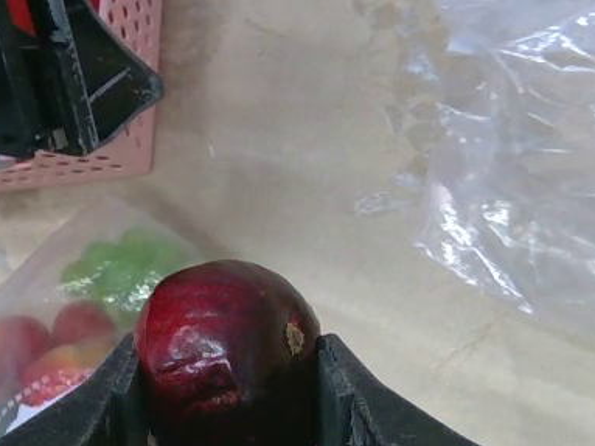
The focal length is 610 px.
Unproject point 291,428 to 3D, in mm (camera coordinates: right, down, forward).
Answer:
(-1, 41, 118)

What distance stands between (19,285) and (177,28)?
21.3 centimetres

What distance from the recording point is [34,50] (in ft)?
0.856

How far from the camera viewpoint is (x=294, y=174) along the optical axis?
0.384 m

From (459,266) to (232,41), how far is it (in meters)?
0.217

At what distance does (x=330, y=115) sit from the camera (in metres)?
0.389

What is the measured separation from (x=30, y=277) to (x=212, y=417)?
0.282 m

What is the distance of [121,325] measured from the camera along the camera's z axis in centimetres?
31.3

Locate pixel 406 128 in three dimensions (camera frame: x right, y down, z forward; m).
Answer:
(0.063, -0.055, 0.374)

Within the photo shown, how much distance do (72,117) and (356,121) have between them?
0.582 ft

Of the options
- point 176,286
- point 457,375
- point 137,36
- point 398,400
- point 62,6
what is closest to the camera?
point 398,400

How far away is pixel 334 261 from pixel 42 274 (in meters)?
0.173

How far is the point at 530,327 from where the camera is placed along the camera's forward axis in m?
0.323

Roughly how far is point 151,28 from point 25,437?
1.265 ft

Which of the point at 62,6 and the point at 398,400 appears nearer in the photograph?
the point at 398,400

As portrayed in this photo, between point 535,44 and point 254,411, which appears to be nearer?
point 254,411

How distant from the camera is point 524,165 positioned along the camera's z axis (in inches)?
13.62

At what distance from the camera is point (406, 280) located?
0.347m

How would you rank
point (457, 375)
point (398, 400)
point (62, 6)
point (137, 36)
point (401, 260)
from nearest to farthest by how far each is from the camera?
point (398, 400), point (62, 6), point (457, 375), point (401, 260), point (137, 36)

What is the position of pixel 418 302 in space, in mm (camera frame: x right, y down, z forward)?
(66, 44, 341)

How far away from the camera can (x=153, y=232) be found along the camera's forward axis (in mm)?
362

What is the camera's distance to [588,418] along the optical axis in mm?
303

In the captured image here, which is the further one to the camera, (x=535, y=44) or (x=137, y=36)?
(x=137, y=36)
